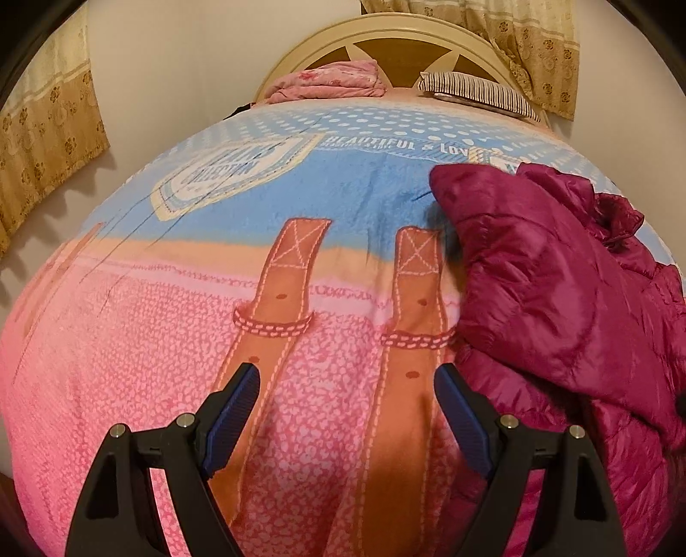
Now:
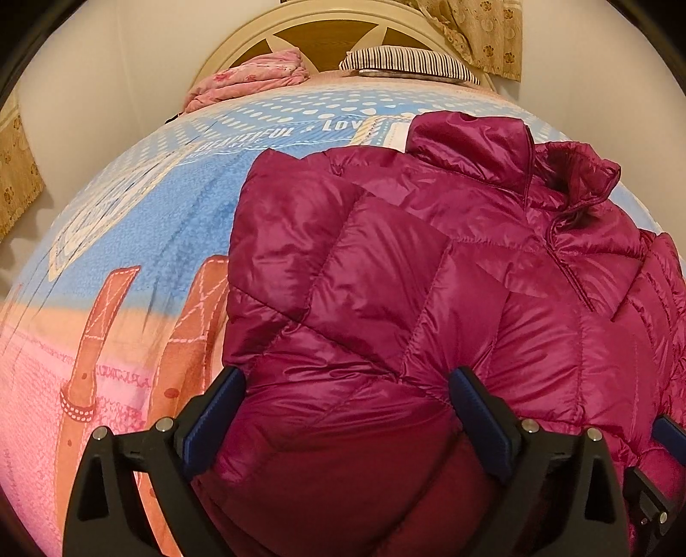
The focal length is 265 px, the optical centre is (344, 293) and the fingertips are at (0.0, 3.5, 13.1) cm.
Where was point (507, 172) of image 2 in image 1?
[578, 212]
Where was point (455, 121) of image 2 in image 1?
[551, 173]
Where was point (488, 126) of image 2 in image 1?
[569, 180]
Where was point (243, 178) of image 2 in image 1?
[403, 175]
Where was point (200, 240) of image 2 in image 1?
[389, 212]
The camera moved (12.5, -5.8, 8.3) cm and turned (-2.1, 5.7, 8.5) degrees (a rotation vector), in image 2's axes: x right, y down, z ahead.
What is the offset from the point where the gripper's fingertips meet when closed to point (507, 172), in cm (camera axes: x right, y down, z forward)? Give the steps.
Same point in image 1: (578, 212)
Lens distortion: too large to triangulate
Depth by eye ≈ 16.3 cm
Right of the camera ≈ 12.8 cm
Down from the camera ≈ -9.5 cm
From the fingertips = (right, down, depth) - fingertips = (12.8, -9.5, 16.3) - (0.0, 3.5, 13.1) = (12.8, -13.0, 3.2) cm
If I closed now, would that point be between the fingertips? no
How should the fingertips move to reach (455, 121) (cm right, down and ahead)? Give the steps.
Same point in image 1: (551, 173)
Lens distortion: too large to triangulate
Depth by eye ≈ 17.5 cm
Right of the camera ≈ 9.4 cm
Down from the camera ≈ -14.7 cm
From the fingertips = (right, down, depth) - fingertips = (9.4, -14.7, 17.5) - (0.0, 3.5, 13.1) = (9.4, -18.2, 4.4) cm
If I closed now, would that point be between the fingertips? no
